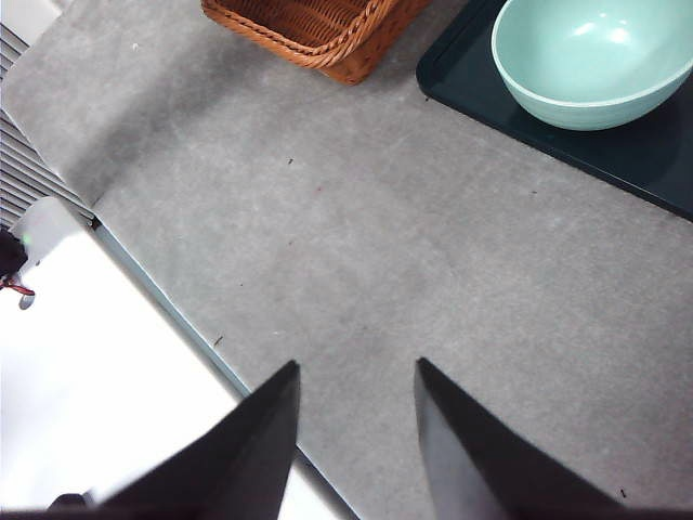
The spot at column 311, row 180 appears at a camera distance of 39.6 cm.
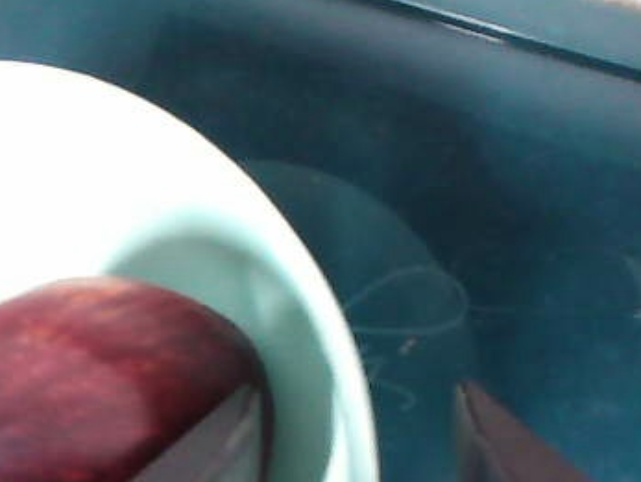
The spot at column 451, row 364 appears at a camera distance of 15.5 cm.
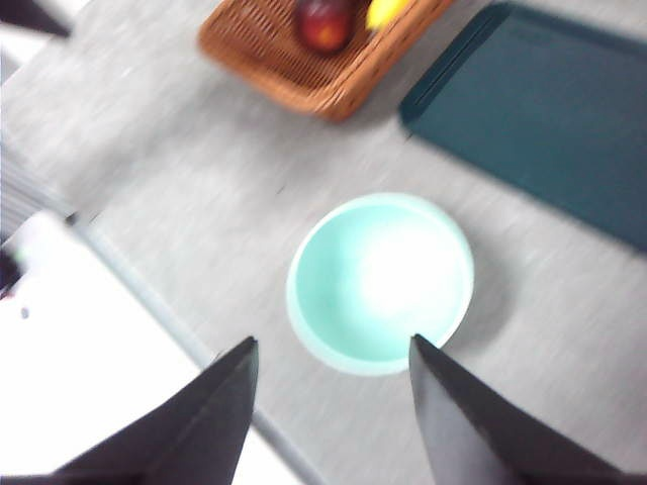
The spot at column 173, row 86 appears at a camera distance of 52.3 cm.
